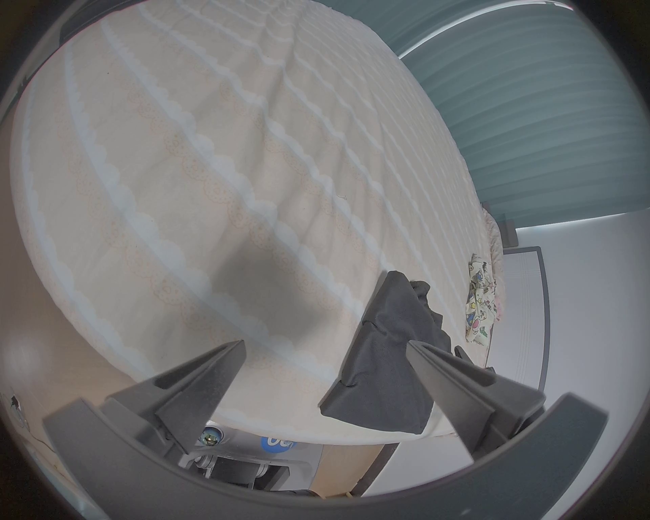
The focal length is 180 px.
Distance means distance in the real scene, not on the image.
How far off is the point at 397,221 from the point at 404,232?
0.079ft

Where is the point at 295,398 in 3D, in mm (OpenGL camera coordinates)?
(-27, -129, -136)

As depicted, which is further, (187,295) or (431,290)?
(431,290)

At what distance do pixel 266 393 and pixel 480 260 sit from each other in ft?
2.542

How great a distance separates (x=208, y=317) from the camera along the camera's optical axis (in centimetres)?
10.8

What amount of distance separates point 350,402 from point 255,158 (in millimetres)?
256

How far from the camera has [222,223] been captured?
0.389 ft

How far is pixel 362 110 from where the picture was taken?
24.0cm

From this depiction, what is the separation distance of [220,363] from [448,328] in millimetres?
479

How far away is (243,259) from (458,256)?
561 millimetres

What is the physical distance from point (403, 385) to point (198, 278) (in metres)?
0.284

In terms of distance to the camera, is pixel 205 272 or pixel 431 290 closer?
pixel 205 272

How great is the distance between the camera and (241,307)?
0.122 metres

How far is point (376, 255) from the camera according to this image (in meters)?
0.217

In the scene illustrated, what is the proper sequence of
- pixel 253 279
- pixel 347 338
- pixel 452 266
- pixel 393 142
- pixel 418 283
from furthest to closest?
pixel 452 266 → pixel 393 142 → pixel 418 283 → pixel 347 338 → pixel 253 279

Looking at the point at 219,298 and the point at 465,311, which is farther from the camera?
the point at 465,311

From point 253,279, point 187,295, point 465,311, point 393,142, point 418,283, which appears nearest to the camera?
point 187,295

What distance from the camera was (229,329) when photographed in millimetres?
115

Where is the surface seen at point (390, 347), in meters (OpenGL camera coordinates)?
(0.079, -0.106, -0.191)

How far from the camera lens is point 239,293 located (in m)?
0.122

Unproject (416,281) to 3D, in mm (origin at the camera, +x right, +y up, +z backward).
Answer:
(154, -35, -274)

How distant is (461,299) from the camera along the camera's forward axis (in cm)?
44.4

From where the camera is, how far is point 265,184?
140 mm
